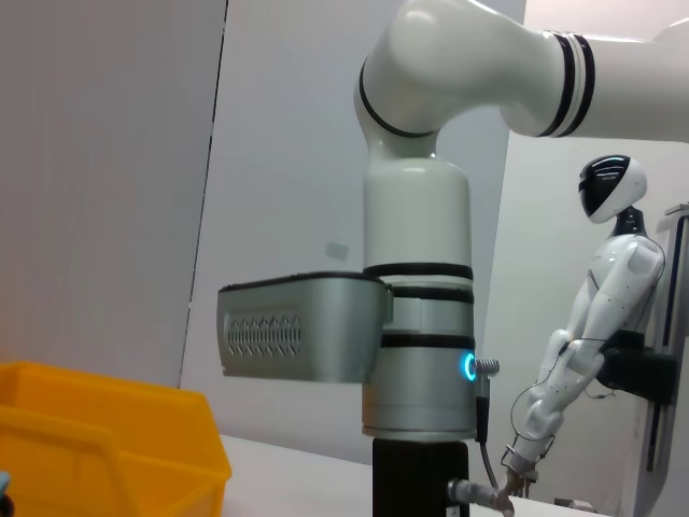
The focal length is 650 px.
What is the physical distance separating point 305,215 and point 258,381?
23.1 cm

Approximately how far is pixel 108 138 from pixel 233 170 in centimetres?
23.7

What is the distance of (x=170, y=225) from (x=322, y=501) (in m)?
0.39

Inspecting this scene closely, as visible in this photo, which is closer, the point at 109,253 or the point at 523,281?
the point at 109,253

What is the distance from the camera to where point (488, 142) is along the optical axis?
0.84 m

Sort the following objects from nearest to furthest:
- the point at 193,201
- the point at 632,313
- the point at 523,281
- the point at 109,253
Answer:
the point at 109,253 → the point at 193,201 → the point at 632,313 → the point at 523,281

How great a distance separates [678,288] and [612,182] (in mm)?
356

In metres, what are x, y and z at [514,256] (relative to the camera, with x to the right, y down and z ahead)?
(0.628, -0.017, 2.341)

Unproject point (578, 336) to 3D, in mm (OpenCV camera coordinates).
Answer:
(700, 218, 1918)

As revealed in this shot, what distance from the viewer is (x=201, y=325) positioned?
905 mm

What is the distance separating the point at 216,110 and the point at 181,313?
0.931ft

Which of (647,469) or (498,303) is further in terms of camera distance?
(498,303)

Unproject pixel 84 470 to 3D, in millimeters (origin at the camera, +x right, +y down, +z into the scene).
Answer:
(-166, 137, 436)

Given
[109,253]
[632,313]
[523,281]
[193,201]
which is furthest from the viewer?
[523,281]

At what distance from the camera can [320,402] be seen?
864 millimetres

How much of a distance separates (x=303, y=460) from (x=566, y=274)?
1.74 meters

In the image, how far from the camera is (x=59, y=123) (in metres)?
0.61

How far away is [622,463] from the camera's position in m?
2.24

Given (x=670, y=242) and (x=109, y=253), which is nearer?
(x=109, y=253)

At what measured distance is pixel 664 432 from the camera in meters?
1.82

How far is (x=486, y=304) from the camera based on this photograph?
0.84 m

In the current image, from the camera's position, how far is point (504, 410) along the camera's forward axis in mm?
2336

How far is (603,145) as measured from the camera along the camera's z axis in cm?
225.6
